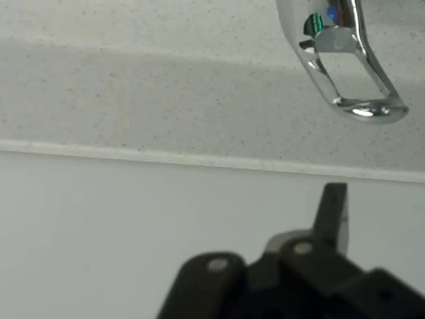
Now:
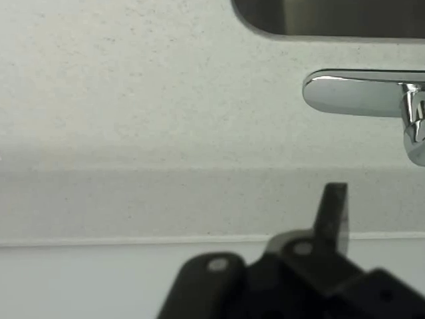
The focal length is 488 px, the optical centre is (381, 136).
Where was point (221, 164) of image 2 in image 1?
[21, 34]
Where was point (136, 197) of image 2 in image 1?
out of view
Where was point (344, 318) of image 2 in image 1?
on the gripper
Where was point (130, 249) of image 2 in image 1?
out of view
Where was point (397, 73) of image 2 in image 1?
out of view
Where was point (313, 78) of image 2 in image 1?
out of view
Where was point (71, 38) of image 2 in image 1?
out of view
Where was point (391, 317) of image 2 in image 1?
on the gripper
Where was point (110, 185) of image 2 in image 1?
out of view
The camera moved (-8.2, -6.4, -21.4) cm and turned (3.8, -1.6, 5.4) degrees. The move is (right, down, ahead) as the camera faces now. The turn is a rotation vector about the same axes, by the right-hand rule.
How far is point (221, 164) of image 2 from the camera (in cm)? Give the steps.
In image 1: (21, 34)
Lens distortion: small
Without the rotation = (21, 34) rotated by (-3.8, 1.6, -5.4) degrees = (39, 102)
Shift in x = 39 - 221 = -182 px
Pixels from centre = 39 - 381 = -342 px
Depth = (focal length * move right - pixels from centre * move ahead) / shift = (488 * (-8.2) - (-342) * (-21.4)) / (-182) = (-4001.6 - 7318.8) / (-182) = -11320.4 / (-182) = 62.2 cm
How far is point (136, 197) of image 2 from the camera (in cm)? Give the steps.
In image 1: out of view, so can't triangulate
Estimated depth: about 59.2 cm
